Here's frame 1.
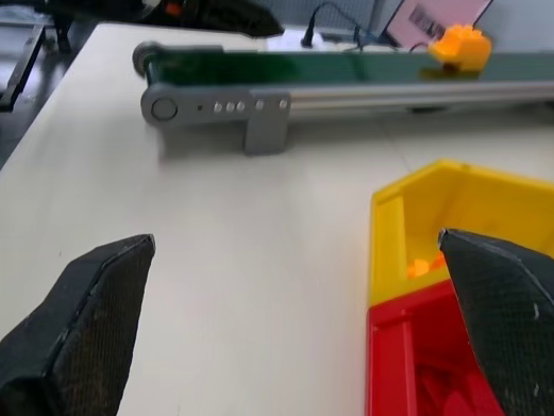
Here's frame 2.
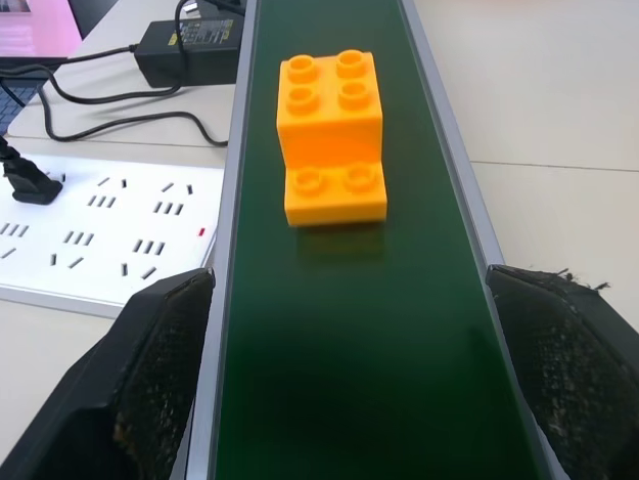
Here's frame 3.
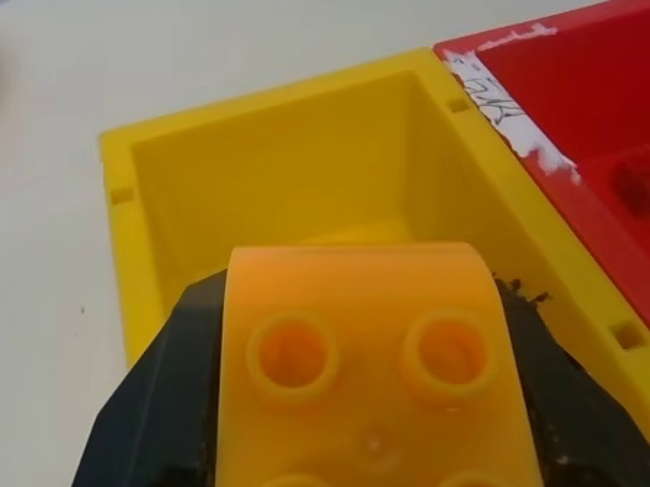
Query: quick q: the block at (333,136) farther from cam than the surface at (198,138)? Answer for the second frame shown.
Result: No
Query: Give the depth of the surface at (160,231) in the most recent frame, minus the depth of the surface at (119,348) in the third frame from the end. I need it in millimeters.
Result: 117
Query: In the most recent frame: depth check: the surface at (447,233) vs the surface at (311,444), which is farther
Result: surface at (447,233)
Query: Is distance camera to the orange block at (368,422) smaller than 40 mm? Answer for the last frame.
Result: No
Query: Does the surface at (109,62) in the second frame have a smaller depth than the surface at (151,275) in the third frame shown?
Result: No
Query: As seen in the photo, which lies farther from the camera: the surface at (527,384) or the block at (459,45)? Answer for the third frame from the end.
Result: block at (459,45)
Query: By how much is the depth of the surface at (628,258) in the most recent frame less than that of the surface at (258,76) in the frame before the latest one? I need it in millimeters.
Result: 62
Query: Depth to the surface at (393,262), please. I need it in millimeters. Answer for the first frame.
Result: 279
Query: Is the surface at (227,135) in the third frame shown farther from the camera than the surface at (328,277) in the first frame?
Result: No
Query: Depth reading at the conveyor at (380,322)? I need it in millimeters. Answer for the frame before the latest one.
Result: 115
